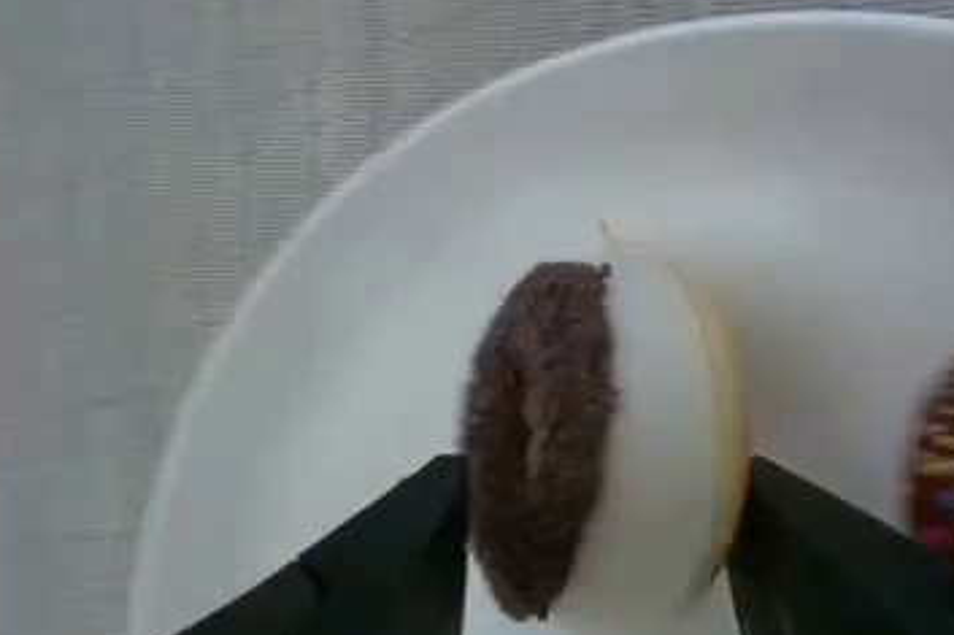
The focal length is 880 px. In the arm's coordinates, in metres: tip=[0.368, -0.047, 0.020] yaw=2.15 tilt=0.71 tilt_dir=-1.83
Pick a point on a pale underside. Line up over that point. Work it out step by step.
Pale underside: pixel (709, 447)
Going straight down, the gripper lands at: (584, 500)
Error right in the picture ≈ 0.020 m
Error up in the picture ≈ 0.006 m
Picture right, in the arm's axes = (cos(yaw), sin(yaw)) = (cos(2.15), sin(2.15)) = (-0.547, 0.837)
Picture up, in the arm's axes = (-sin(yaw), cos(yaw)) = (-0.837, -0.547)
Move = error right × picture right + error up × picture up = 0.020 × (-0.547, 0.837) + 0.006 × (-0.837, -0.547) = (-0.016, 0.013) m
New position = tip + move = (0.368, -0.047) + (-0.016, 0.013) = (0.352, -0.034) m
Length of the move = √((-0.016)² + 0.013²) = 0.021 m
Lined up to begin with (within 0.02 m)? 0.021 ≥ 0.02, so no
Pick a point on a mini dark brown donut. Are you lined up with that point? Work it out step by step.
Mini dark brown donut: pixel (593, 430)
Going straight down, the gripper lands at: (584, 500)
Error right in the picture ≈ 0.011 m
Error up in the picture ≈ 0.007 m
Picture right, in the arm's axes = (cos(yaw), sin(yaw)) = (cos(2.15), sin(2.15)) = (-0.547, 0.837)
Picture up, in the arm's axes = (-sin(yaw), cos(yaw)) = (-0.837, -0.547)
Move = error right × picture right + error up × picture up = 0.011 × (-0.547, 0.837) + 0.007 × (-0.837, -0.547) = (-0.012, 0.005) m
New position = tip + move = (0.368, -0.047) + (-0.012, 0.005) = (0.356, -0.042) m
Length of the move = √((-0.012)² + 0.005²) = 0.013 m
Lined up (within 0.02 m)? 0.013 < 0.02, so yes
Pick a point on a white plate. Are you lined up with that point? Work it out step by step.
White plate: pixel (306, 390)
Going straight down, the gripper lands at: (584, 500)
Error right in the picture ≈ -0.056 m
Error up in the picture ≈ 0.018 m
Picture right, in the arm's axes = (cos(yaw), sin(yaw)) = (cos(2.15), sin(2.15)) = (-0.547, 0.837)
Picture up, in the arm's axes = (-sin(yaw), cos(yaw)) = (-0.837, -0.547)
Move = error right × picture right + error up × picture up = -0.056 × (-0.547, 0.837) + 0.018 × (-0.837, -0.547) = (0.016, -0.057) m
New position = tip + move = (0.368, -0.047) + (0.016, -0.057) = (0.384, -0.104) m
Length of the move = √(0.016² + (-0.057)²) = 0.059 m
Lined up (within 0.02 m)? 0.059 ≥ 0.02, so no
